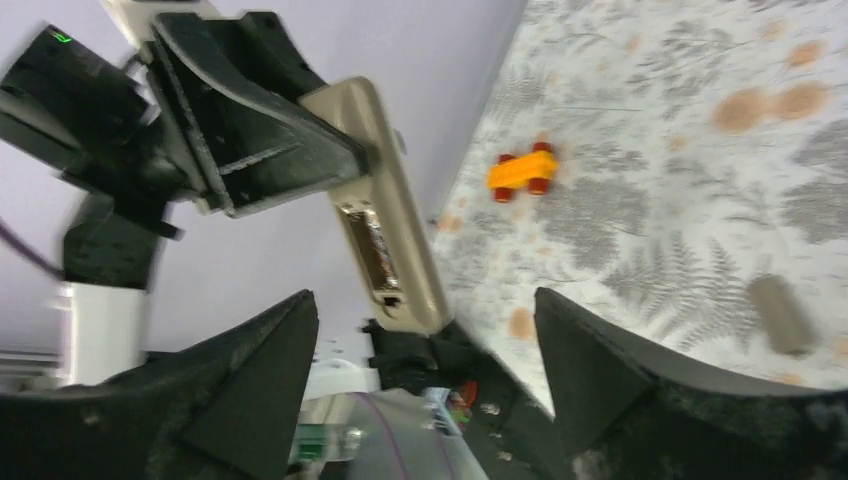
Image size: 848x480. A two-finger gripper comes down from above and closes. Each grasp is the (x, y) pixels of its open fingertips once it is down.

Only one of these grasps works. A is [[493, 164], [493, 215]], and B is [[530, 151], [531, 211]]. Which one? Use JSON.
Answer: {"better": "B", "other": "slips"}

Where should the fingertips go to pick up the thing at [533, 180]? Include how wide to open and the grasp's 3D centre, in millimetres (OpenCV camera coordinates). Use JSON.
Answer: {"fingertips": [[525, 147], [528, 199]], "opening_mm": 77, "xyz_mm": [128, -94, 561]}

